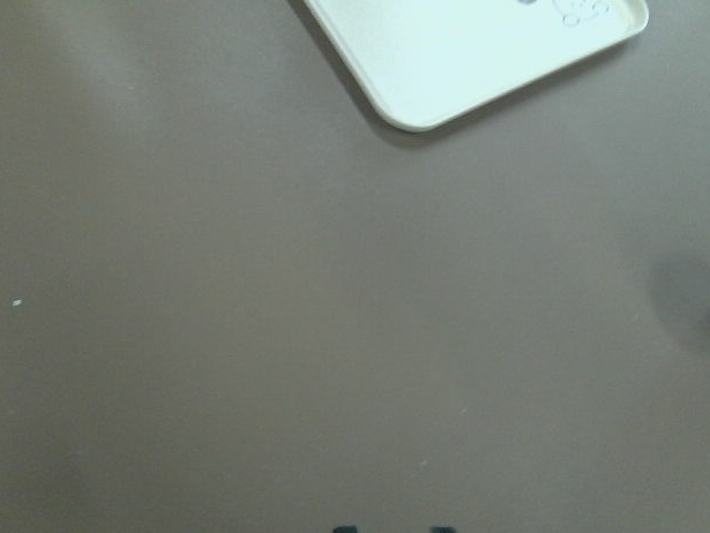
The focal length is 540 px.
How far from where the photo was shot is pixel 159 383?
0.307m

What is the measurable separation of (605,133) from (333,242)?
0.263m

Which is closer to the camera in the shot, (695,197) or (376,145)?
(376,145)

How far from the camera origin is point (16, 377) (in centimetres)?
29.1

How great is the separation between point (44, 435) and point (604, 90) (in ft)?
1.612

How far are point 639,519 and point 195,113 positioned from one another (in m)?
0.400

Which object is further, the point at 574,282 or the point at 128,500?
the point at 574,282

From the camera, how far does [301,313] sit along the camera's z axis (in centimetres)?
34.0

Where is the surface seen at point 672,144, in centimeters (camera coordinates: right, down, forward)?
(27.7, -10.6, 46.8)

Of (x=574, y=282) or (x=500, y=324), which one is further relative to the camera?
(x=574, y=282)

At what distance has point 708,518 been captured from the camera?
35.7 centimetres

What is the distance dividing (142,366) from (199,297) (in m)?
0.051

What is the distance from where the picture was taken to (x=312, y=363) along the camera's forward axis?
0.331 meters

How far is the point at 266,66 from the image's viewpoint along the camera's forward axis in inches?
15.64

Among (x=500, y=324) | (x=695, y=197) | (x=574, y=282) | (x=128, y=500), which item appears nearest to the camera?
(x=128, y=500)

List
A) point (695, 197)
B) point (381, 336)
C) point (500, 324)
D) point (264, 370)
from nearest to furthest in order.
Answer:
point (264, 370) → point (381, 336) → point (500, 324) → point (695, 197)

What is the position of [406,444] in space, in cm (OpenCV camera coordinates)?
(3.2, 10.9, 32.7)

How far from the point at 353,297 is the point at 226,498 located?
14.1 centimetres

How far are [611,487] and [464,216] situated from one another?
206 millimetres

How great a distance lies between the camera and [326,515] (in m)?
0.303

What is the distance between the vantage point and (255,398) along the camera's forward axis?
0.316 m

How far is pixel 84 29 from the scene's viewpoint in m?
0.374

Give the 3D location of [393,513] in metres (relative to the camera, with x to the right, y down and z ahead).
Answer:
(0.022, 0.145, 0.312)
